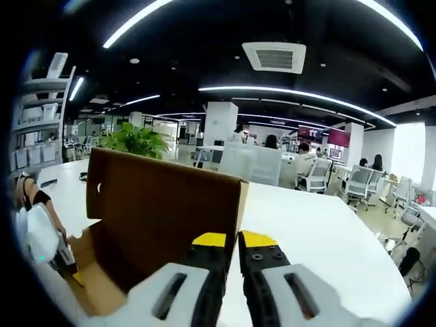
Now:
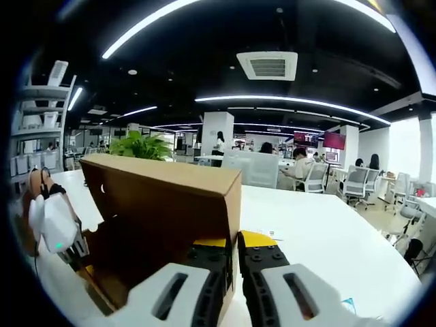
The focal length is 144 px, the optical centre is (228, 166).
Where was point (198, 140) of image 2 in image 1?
[201, 130]
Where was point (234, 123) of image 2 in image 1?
[238, 114]
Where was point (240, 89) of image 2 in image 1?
[244, 80]
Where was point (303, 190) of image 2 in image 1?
[305, 186]
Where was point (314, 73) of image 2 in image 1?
[322, 68]
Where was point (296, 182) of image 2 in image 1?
[298, 178]
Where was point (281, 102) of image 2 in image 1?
[287, 95]
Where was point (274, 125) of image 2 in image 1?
[279, 118]
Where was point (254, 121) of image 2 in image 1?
[258, 113]
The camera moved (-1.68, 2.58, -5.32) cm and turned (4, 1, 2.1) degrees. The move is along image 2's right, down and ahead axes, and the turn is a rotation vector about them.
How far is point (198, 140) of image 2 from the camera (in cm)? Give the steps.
Match in image 1: (201, 130)
Lens distortion: small
Without the rotation = (201, 130) rotated by (-4, -1, -2.1) degrees = (198, 141)
Disparity in y = 141 - 140 = 1 px, too small to triangulate
Depth ≈ 497.2 cm
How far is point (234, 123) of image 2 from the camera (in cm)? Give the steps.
Match in image 1: (238, 114)
Lens distortion: small
Without the rotation = (238, 114) rotated by (-4, -1, -2.1) degrees = (234, 125)
Disparity in y = 125 - 123 = 2 px, too small to triangulate
Depth ≈ 504.3 cm
